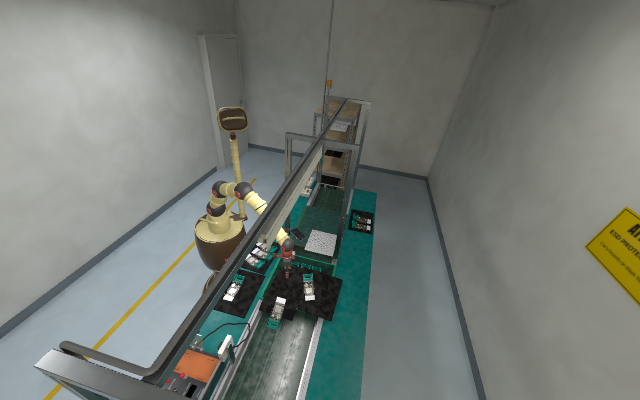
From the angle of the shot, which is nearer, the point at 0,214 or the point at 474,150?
the point at 0,214

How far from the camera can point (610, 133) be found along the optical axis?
1305mm

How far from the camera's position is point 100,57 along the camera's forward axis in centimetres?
219.2

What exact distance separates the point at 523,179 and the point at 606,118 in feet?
2.111

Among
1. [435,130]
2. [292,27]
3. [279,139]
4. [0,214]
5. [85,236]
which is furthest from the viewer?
[279,139]

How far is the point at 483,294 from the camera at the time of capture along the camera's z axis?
6.938 ft

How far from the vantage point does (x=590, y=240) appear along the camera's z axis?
1.284 metres

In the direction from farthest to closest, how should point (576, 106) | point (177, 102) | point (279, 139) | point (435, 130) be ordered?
point (279, 139)
point (435, 130)
point (177, 102)
point (576, 106)

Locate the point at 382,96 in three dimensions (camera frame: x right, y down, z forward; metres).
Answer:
(1.066, -1.765, 4.080)

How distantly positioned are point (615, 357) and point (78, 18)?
4.090 meters

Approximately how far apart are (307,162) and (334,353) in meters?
1.084

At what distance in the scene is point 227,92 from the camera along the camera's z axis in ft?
13.056

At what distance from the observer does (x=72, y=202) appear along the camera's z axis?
2.215 metres

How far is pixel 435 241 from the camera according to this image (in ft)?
10.859

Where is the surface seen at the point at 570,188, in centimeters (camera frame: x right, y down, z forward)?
(154.7, -7.1, 147.7)

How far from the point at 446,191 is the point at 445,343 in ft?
6.779

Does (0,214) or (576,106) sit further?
(0,214)

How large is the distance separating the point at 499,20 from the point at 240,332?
432.0 centimetres

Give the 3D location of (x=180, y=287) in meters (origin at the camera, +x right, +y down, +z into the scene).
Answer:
(-1.408, 0.883, 2.414)

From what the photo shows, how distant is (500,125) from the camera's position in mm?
2427

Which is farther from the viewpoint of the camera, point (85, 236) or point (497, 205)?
point (85, 236)

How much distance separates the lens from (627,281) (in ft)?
3.548

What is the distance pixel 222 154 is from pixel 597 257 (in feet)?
14.633
